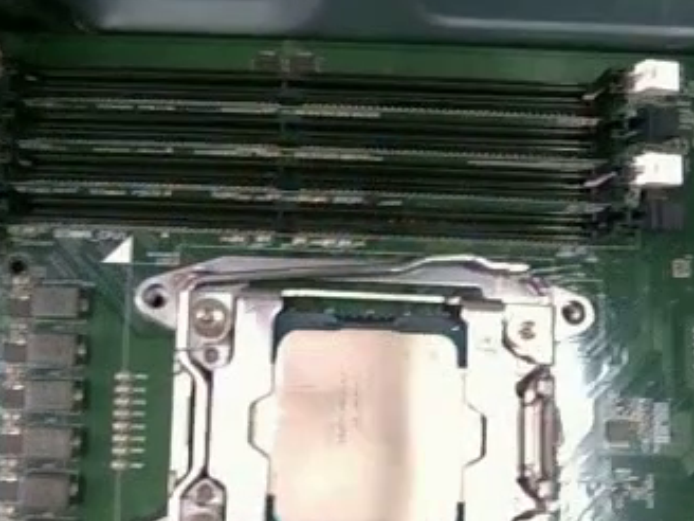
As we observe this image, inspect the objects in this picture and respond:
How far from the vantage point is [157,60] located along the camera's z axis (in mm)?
196

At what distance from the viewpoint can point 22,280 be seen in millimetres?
182

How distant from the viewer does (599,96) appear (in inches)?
7.92

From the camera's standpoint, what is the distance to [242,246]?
19.1 cm

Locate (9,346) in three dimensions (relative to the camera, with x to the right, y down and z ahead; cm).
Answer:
(-7.5, 1.9, 17.9)

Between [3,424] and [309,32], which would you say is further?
[309,32]

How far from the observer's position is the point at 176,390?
18.0 cm

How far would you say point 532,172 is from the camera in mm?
201

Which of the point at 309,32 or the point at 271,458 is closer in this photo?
the point at 271,458

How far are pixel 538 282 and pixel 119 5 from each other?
0.375 ft

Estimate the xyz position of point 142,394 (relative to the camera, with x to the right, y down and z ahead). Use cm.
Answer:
(-4.5, 3.0, 18.2)

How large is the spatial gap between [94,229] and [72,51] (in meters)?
0.043

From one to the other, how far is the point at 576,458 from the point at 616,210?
55mm

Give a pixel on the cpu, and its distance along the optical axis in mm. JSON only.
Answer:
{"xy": [367, 430], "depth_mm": 180}

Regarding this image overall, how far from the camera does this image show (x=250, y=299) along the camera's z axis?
7.22 inches

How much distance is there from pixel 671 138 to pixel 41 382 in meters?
0.145

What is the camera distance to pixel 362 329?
18.6 cm
